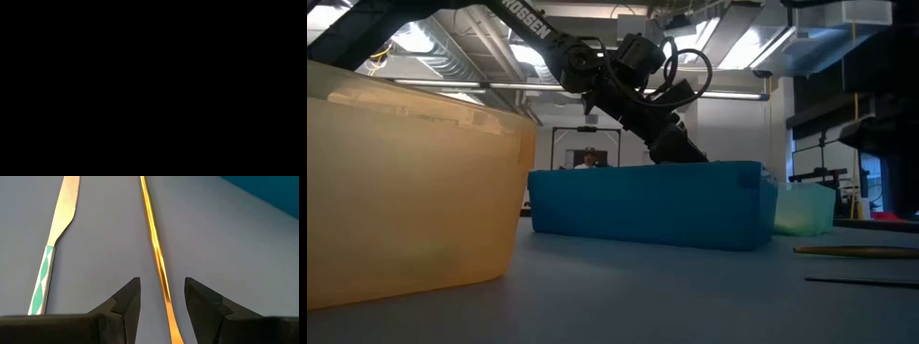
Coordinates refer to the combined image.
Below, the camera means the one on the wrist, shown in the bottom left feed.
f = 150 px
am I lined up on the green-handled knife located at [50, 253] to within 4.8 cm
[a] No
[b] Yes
[a] No

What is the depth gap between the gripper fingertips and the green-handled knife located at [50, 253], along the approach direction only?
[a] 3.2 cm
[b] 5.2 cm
[b] 5.2 cm

